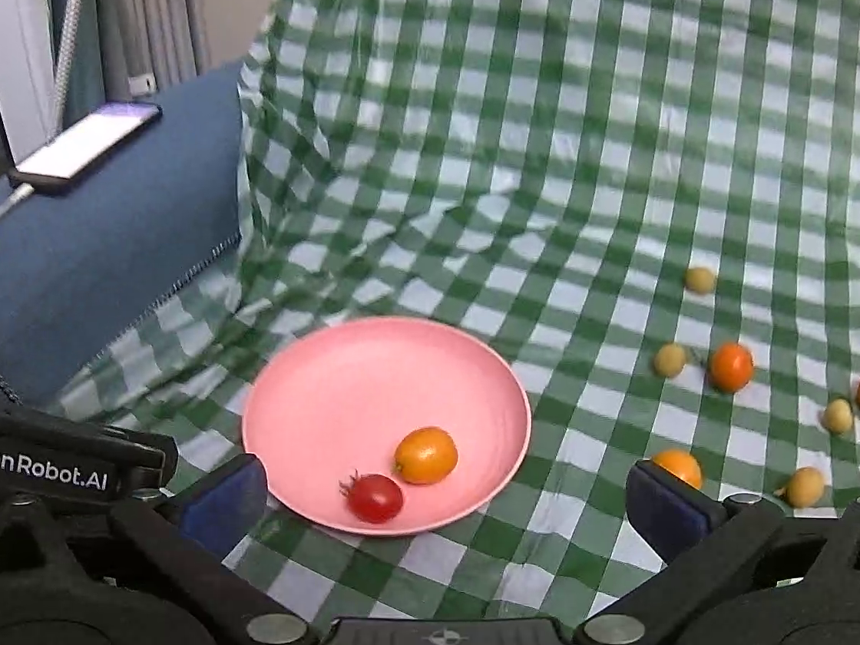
Q1. Because of the pale yellow fruit seen at [673, 358], which side of the frame is the safe lane, left or right?
A: right
B: left
A1. B

Q2. Suppose a coordinate system puts the pale yellow fruit seen at [673, 358] at a higher x than the red cherry tomato seen at [374, 497]. Toward which image side, right or left, does x increase?
A: left
B: right
A2. B

Q3. If a horizontal line sweeps down the photo from its top edge, which would it touch first, the pale yellow fruit seen at [673, 358] or the red cherry tomato seen at [374, 497]?
A: the red cherry tomato
B: the pale yellow fruit
A3. B

Q4. In a coordinate system for this image where y increases upward, would the pale yellow fruit seen at [673, 358] get a lower y value than the red cherry tomato seen at [374, 497]?
A: no
B: yes
A4. A

